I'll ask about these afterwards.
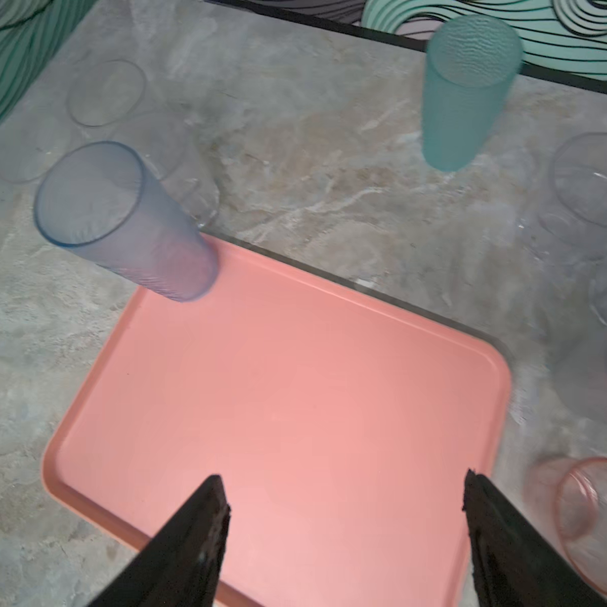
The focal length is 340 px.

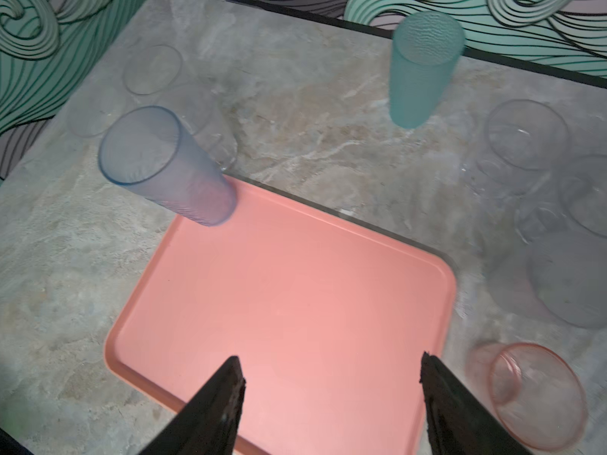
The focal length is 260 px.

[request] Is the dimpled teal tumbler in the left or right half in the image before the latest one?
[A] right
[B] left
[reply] [A] right
